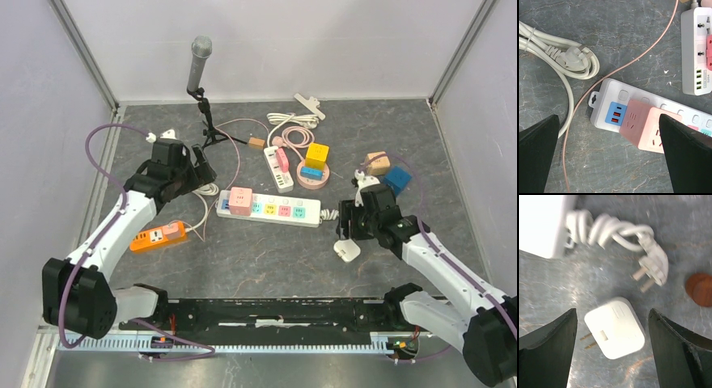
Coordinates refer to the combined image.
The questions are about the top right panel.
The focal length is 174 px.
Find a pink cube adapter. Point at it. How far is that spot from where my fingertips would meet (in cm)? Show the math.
Where the fingertips would meet: at (608, 118), depth ≈ 14.9 cm
Pink cube adapter: at (642, 128), depth ≈ 22.7 cm
Ahead = object depth - fingertip depth = 22.7 - 14.9 = 7.8 cm
Right of the fingertips ≈ 4.4 cm
Down from the fingertips ≈ 2.3 cm
Total distance = √(ahead² + right² + down²) = √(7.8² + 4.4² + 2.3²) = 9.2 cm
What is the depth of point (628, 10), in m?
0.286
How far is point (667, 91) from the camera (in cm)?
34.1
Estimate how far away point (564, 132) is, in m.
0.276
